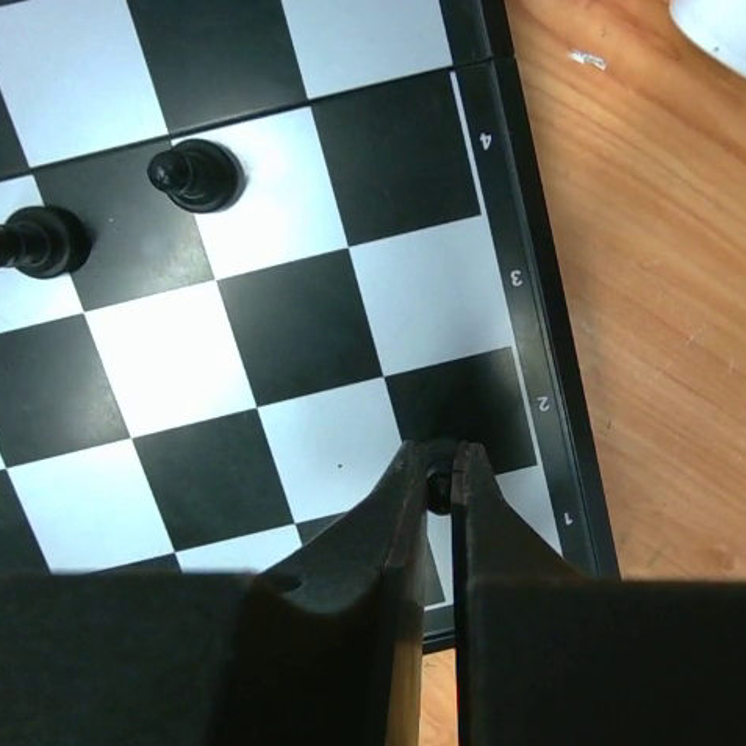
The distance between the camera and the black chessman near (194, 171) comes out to 137 millimeters.
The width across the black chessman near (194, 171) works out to 19 millimeters.
